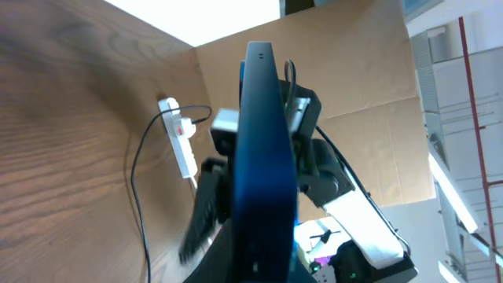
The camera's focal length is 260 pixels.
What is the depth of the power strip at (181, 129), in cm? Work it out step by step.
Physical span: about 20.3 cm
Edge pixels: (170, 98), (196, 173)
Apparent span = sqrt((196 - 170)^2 + (173 - 98)^2) = 79 px
Depth = focal length * physical span / apparent span = 260 * 20.3 / 79 = 66.8 cm
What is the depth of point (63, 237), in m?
0.307
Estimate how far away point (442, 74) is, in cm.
274.9
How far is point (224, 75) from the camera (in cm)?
100.8
